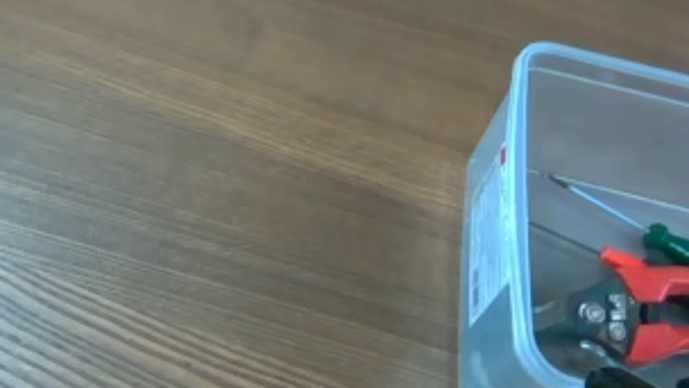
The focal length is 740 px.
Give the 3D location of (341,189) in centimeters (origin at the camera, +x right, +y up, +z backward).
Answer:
(-0.4, 0.3, -44.2)

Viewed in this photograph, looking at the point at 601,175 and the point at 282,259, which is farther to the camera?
the point at 601,175

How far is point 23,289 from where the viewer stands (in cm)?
36.4

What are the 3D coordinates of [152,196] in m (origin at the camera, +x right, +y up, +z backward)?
(-0.109, -0.002, -0.408)

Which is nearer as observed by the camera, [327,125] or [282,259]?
[282,259]

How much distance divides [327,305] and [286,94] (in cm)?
14.1

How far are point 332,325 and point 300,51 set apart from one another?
0.188 m

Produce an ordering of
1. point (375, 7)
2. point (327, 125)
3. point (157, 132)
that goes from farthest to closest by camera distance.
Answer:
point (375, 7) > point (327, 125) > point (157, 132)

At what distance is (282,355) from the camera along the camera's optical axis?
1.258ft

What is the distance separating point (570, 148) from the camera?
457 mm

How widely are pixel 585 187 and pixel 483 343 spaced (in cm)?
15.8

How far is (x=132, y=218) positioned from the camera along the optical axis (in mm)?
399

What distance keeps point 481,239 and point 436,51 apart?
0.170 meters

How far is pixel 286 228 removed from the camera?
0.420 m

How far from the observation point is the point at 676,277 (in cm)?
42.8

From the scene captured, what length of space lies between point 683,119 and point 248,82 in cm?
24.8

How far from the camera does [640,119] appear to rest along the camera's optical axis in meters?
0.428

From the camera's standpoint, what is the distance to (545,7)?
1.853ft

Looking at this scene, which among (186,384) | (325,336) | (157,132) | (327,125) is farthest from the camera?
(327,125)

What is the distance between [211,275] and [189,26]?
0.179 metres

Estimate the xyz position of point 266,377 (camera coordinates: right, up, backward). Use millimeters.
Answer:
(-41, -92, -375)

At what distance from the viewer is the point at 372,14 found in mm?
520
